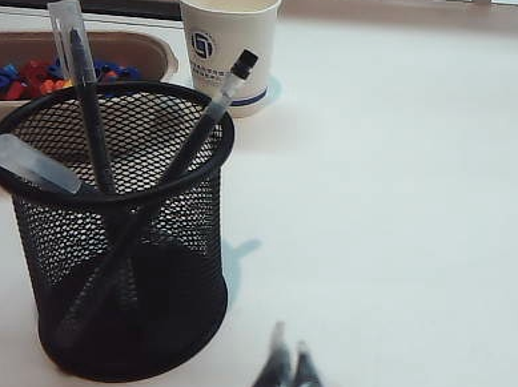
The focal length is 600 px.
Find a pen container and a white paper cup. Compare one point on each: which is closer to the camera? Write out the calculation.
Pen container: at (160, 314), depth ≈ 25.0 cm
White paper cup: at (216, 29), depth ≈ 40.2 cm
Comparison: 25.0 < 40.2
Closer: pen container
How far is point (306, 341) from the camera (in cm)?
27.9
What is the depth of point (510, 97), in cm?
51.6
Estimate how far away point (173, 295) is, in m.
0.25
